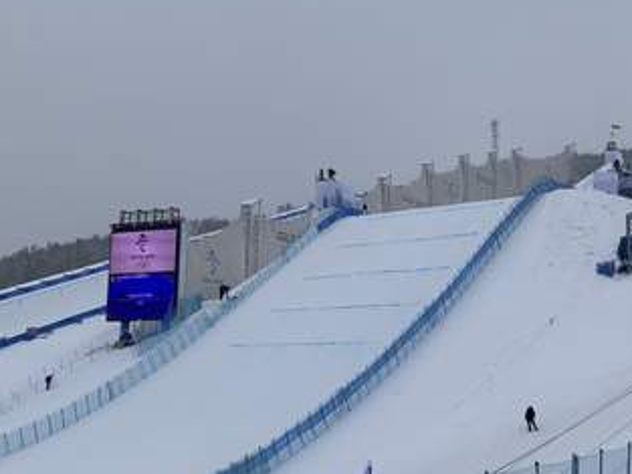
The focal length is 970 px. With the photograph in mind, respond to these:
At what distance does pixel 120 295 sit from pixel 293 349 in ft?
40.4

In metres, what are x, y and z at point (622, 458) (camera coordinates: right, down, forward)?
(5.57, 4.03, 17.20)

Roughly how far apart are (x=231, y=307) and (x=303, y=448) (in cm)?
1725

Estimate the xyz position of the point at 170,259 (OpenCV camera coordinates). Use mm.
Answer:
(-7381, 1149, 50125)

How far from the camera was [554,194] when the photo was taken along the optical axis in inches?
2082

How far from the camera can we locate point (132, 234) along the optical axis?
51.3m

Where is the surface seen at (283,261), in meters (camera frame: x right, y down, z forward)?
(-1.74, 1.33, 52.98)

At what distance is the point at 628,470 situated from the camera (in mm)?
16299

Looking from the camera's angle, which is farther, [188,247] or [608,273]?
[188,247]

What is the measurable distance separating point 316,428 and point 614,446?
34.0 ft

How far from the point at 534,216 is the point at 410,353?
15.6 meters

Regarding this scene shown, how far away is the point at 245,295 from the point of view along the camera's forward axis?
49.3 m

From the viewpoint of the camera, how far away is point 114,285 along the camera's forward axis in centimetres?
5041

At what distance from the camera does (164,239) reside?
5059cm

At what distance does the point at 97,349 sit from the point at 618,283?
26168mm

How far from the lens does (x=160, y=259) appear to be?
50161 mm

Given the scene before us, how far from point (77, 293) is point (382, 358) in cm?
3264

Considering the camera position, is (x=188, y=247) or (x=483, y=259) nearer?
(x=483, y=259)

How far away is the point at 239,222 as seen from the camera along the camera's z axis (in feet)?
197

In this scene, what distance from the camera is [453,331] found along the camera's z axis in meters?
40.2
